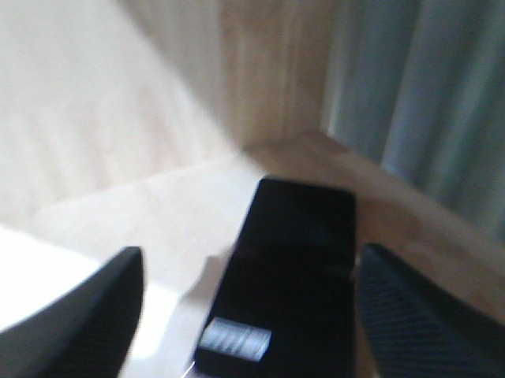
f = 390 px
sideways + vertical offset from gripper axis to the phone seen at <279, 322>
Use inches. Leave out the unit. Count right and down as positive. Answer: [0.6, 3.1]
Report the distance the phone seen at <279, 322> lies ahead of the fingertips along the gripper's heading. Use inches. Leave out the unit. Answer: 2.7
